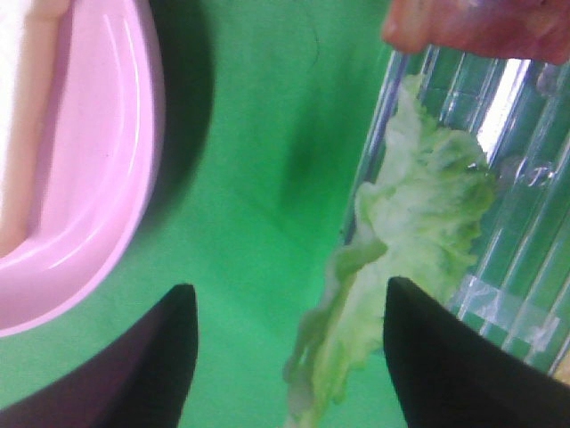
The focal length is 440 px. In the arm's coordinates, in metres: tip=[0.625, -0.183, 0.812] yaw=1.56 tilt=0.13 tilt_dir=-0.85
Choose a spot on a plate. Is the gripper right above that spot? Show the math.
Plate: at (100, 152)
Spot straight below the gripper: (296, 209)
Gap right in the picture: about -0.077 m
Gap up in the picture: about 0.020 m
Picture right, in the arm's axes = (cos(yaw), sin(yaw)) = (cos(1.56), sin(1.56)) = (0.011, 1.000)
Picture up, in the arm's axes = (-sin(yaw), cos(yaw)) = (-1.000, 0.011)
Move = gap right * picture right + gap up * picture up = -0.077 * (0.011, 1.000) + 0.020 * (-1.000, 0.011) = (-0.021, -0.077) m
Goal = tip + move = (0.625, -0.183) + (-0.021, -0.077) = (0.604, -0.260) m
Distance to move = sqrt((-0.021)^2 + (-0.077)^2) = 0.080 m
Lined up (within 0.02 m)? 0.080 >= 0.02, so no
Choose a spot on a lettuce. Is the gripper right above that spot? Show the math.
Lettuce: at (419, 216)
Spot straight below the gripper: (296, 209)
Gap right in the picture: about 0.046 m
Gap up in the picture: about 0.001 m
Picture right, in the arm's axes = (cos(yaw), sin(yaw)) = (cos(1.56), sin(1.56)) = (0.011, 1.000)
Picture up, in the arm's axes = (-sin(yaw), cos(yaw)) = (-1.000, 0.011)
Move = gap right * picture right + gap up * picture up = 0.046 * (0.011, 1.000) + 0.001 * (-1.000, 0.011) = (0.000, 0.046) m
Goal = tip + move = (0.625, -0.183) + (0.000, 0.046) = (0.625, -0.137) m
Distance to move = sqrt(0.000^2 + 0.046^2) = 0.046 m
Lined up (within 0.02 m)? 0.046 >= 0.02, so no
